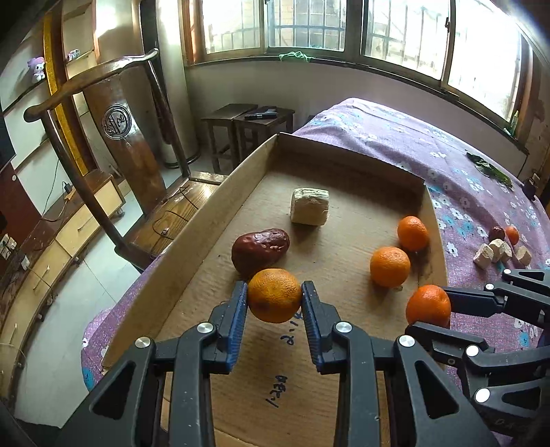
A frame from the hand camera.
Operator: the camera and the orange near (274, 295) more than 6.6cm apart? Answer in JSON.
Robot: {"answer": true}
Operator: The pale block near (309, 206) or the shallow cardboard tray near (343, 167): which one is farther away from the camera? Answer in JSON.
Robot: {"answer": "shallow cardboard tray"}
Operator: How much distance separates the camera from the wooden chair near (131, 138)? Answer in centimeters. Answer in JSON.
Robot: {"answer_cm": 45.6}
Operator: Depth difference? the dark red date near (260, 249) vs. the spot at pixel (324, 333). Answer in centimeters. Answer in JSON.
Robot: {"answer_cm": 7.2}
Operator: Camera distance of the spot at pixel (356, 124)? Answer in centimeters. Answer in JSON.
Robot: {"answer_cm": 40.7}
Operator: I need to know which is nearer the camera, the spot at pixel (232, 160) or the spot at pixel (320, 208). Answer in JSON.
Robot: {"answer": "spot at pixel (320, 208)"}
